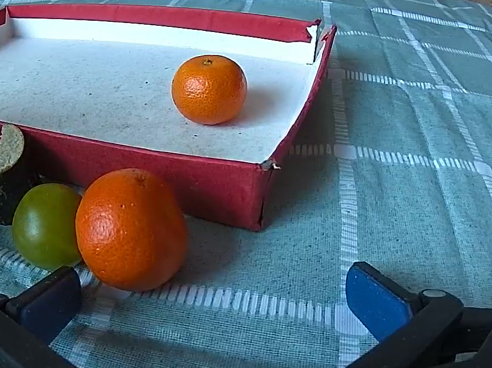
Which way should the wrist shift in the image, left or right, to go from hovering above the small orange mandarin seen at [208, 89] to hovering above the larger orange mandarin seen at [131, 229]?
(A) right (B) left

(B)

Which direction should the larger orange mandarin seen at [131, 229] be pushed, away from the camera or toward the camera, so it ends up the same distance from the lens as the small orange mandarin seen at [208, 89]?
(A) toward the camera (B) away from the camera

(B)

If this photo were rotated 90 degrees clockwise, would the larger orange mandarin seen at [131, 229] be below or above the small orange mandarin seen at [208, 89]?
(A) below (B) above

(B)

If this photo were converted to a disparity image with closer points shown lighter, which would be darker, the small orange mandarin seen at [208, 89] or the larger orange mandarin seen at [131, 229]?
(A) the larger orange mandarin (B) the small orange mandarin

(B)

